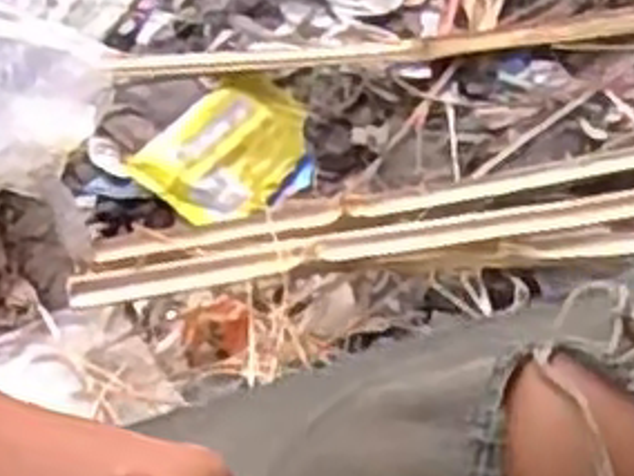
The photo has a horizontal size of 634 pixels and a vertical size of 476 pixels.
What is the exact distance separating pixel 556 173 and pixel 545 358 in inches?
25.43

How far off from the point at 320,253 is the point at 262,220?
69mm

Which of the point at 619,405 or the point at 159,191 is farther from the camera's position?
the point at 159,191

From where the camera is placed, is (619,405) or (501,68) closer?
(619,405)

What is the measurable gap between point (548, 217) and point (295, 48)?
273 mm

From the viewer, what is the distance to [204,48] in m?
1.152

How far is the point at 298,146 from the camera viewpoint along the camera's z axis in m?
1.090

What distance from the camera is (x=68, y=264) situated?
39.44 inches

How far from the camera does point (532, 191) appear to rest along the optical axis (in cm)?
103.4

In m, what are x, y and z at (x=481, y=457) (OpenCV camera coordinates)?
(0.051, 0.068, 0.419)

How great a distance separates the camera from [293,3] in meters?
1.163

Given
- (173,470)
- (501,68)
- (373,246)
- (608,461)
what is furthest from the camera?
(501,68)

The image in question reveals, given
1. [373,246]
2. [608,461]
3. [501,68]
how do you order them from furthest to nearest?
[501,68] > [373,246] > [608,461]

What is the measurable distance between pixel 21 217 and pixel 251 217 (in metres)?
0.178

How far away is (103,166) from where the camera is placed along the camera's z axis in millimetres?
1071

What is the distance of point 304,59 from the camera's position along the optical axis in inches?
44.62

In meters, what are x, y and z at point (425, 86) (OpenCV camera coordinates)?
(0.091, -0.127, 1.115)

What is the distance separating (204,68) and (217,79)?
1.5 cm

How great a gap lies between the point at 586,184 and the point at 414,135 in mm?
145

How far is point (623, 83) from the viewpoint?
1.115 meters

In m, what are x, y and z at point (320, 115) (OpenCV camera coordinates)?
(0.003, -0.102, 1.104)

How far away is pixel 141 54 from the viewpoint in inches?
43.62
